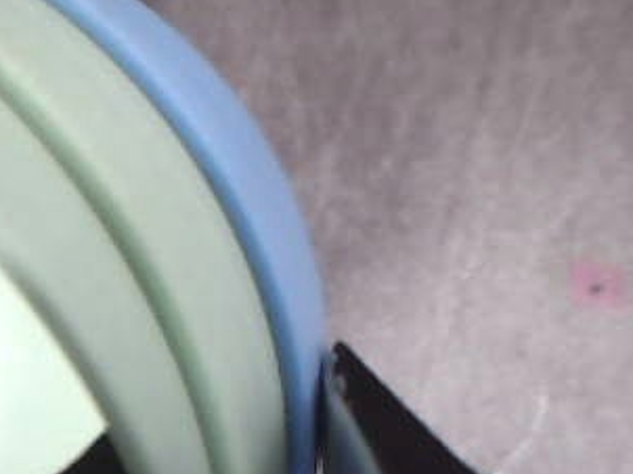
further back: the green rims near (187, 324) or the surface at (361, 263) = The surface at (361, 263).
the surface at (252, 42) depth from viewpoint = 18.9cm.
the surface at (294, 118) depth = 19.1cm.
